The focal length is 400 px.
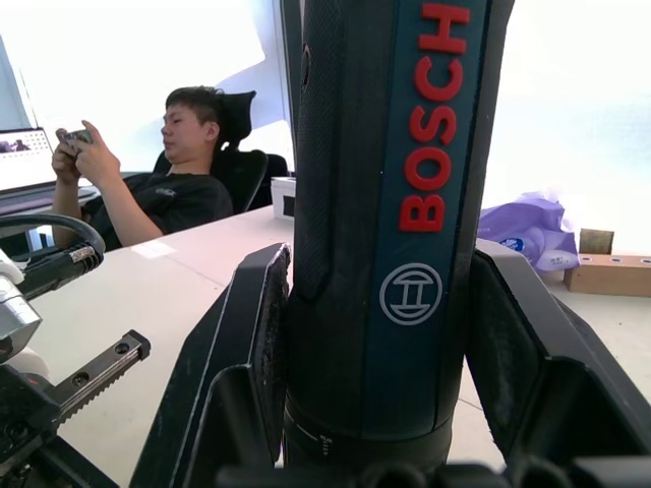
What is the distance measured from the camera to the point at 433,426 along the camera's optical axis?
0.259 feet

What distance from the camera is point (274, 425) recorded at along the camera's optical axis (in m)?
0.067

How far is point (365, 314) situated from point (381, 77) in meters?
0.039

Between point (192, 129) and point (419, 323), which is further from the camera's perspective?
point (192, 129)

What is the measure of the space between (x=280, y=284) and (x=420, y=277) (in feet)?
0.093

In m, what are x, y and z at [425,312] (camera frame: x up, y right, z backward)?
(-0.013, 0.018, -0.071)

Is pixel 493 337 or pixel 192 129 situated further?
pixel 192 129

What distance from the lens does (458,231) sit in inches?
2.68

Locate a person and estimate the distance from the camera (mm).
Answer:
(167, 173), 1074 mm

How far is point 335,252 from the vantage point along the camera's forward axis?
6.8 cm

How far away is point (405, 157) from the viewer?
0.063 meters

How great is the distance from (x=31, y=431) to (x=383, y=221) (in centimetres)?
14.4

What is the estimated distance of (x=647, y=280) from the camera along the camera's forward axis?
41.4cm

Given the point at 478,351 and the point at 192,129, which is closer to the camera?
the point at 478,351

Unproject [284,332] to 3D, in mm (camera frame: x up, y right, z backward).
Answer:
(-19, -8, -80)

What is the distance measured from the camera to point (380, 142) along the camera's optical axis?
0.062 meters

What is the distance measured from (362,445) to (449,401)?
19mm

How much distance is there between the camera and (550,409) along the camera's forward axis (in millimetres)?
59
